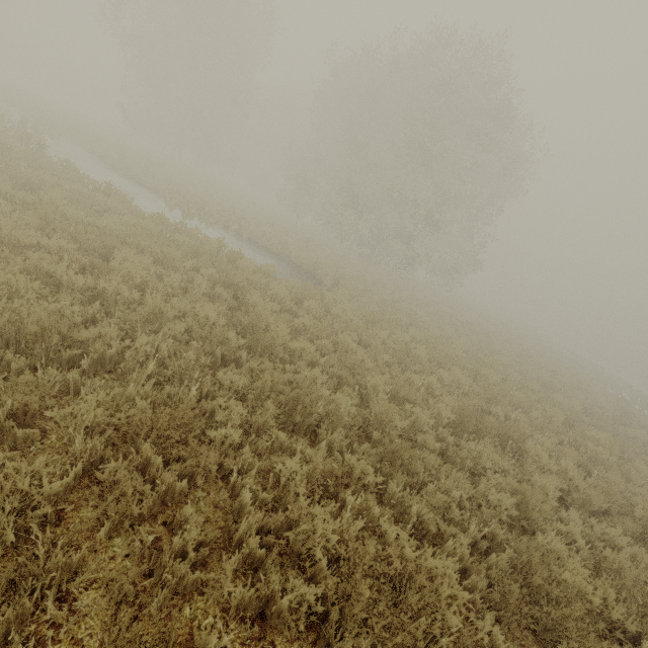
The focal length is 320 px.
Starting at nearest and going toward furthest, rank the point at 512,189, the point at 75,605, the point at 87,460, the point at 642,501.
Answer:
the point at 75,605, the point at 87,460, the point at 642,501, the point at 512,189

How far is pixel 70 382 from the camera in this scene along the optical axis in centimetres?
363

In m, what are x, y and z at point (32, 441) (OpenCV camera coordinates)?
(-2.71, 1.10, 3.02)

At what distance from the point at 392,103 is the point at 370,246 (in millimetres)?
11249

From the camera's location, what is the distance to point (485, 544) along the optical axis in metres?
4.11

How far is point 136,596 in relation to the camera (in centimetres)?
242

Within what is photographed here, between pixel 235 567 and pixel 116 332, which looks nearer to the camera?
pixel 235 567

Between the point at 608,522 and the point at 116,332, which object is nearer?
the point at 116,332

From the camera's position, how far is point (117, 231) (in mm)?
7973

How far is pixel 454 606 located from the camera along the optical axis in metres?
2.82

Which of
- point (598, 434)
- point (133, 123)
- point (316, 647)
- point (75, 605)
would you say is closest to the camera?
point (75, 605)

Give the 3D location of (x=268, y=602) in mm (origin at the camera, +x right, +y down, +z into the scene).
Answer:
(-449, 2270, 2637)

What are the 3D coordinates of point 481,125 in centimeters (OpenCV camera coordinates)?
(1058, -1337, 2177)

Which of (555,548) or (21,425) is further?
(555,548)

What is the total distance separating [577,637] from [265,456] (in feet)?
12.3

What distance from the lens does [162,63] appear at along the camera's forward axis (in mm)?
29484

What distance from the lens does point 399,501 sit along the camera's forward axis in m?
4.23

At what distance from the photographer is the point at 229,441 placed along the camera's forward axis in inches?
148

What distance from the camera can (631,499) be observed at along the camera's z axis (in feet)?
22.8

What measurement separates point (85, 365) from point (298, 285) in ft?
22.8
